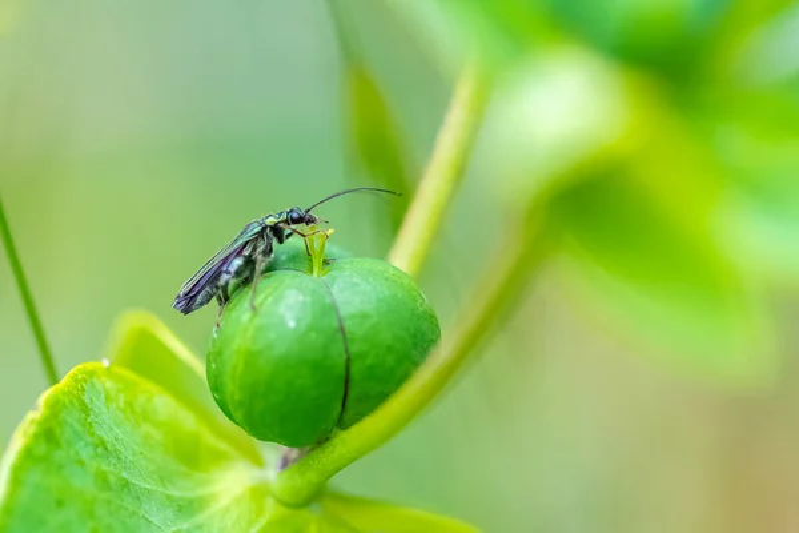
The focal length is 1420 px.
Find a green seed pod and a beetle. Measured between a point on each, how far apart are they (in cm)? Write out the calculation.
Green seed pod: pixel (317, 345), depth ≈ 6.9 cm
Beetle: pixel (249, 256), depth ≈ 7.5 cm
Difference across the image ≈ 0.6 cm
Depth difference = 7.5 - 6.9 = 0.6 cm
Straight-line distance = √(difference across the image² + depth difference²) = √(0.6² + 0.6²) = 0.8 cm
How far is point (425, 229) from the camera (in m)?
0.08
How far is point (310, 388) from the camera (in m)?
0.07
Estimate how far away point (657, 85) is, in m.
0.10
